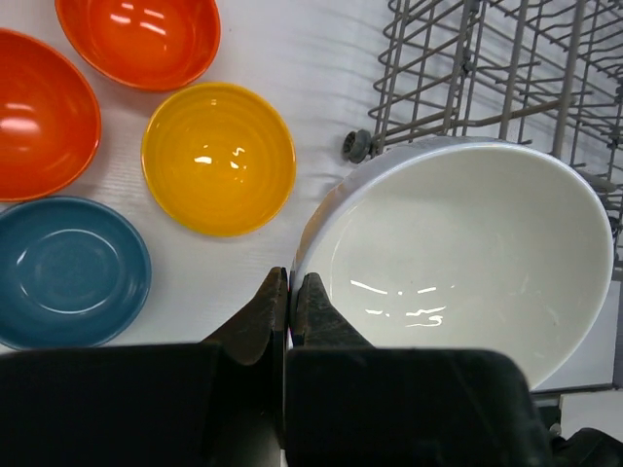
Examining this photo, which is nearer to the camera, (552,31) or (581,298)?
(581,298)

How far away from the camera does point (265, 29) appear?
0.367 m

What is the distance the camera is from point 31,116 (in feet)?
0.892

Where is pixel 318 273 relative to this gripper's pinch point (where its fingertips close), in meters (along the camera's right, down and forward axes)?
(0.008, -0.002, 0.004)

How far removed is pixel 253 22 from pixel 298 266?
0.329 meters

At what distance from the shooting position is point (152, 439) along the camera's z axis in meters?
0.031

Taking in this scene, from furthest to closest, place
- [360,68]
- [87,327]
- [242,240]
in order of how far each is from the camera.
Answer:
1. [360,68]
2. [242,240]
3. [87,327]

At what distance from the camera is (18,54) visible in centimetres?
25.5

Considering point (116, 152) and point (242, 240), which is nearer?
point (116, 152)

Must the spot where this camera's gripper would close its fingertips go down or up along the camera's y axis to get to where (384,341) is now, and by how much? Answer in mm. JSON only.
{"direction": "down", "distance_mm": 31}

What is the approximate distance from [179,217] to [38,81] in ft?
0.440

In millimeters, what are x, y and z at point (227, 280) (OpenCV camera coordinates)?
(-82, 40, 360)

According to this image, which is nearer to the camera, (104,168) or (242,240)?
(104,168)

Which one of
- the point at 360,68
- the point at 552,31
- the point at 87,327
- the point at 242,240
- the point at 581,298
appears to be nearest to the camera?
the point at 581,298

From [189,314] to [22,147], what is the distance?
0.182 metres

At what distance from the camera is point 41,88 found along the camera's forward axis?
26.9 cm

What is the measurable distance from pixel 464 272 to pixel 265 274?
0.233 meters

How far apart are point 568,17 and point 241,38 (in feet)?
1.510

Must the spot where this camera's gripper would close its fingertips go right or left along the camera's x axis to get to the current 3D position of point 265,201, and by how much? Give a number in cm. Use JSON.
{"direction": "left", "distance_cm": 3.7}

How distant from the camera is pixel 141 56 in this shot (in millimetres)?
302

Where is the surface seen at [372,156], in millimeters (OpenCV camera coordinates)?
(60, -85, 392)

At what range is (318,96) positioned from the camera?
39.3cm

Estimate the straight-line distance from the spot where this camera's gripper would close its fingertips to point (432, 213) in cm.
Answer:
6.5

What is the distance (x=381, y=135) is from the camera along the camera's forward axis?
0.385 metres

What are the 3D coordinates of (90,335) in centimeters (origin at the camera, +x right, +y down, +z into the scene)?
(-17.6, 7.5, 29.6)

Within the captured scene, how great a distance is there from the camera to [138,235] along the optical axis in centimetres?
29.1

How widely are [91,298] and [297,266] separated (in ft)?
0.867
